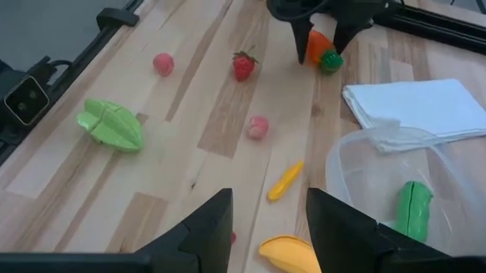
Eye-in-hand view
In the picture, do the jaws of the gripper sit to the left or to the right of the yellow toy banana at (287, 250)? left
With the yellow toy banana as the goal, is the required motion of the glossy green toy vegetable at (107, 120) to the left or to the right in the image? right
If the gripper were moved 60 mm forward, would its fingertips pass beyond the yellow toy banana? No
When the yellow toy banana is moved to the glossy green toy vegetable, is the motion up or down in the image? up
